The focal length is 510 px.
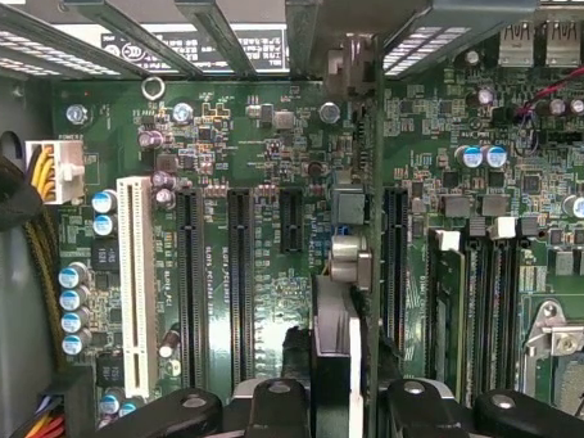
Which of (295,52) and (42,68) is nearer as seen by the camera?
(295,52)

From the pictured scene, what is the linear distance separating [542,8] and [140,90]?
149mm

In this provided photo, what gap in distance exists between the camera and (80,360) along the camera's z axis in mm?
213

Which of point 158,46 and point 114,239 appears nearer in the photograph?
point 158,46

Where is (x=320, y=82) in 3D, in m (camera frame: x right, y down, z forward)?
(0.011, -0.054, 0.198)

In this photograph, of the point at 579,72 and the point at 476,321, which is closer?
the point at 579,72

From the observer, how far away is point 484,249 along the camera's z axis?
200 millimetres

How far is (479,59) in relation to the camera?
190 mm

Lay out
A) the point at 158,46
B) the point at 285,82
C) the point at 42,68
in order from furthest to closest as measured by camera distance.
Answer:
1. the point at 285,82
2. the point at 42,68
3. the point at 158,46

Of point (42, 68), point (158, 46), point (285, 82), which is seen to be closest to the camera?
point (158, 46)

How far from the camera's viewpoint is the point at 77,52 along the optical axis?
0.141 m

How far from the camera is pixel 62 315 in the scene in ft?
0.697

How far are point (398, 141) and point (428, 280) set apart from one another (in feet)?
0.192

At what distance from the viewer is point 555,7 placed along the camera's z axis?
0.159 metres

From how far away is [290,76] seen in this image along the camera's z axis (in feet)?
0.632

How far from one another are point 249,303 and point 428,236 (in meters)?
0.078

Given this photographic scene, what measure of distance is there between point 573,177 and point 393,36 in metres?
0.126

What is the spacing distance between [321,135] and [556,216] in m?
0.103

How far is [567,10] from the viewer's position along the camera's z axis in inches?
6.33

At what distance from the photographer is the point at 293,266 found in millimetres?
208

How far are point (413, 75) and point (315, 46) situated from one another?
2.83 inches

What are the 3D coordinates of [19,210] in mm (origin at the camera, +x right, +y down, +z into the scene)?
(-83, -3, 157)

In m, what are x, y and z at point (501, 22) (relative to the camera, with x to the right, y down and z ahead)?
(0.042, -0.040, 0.098)
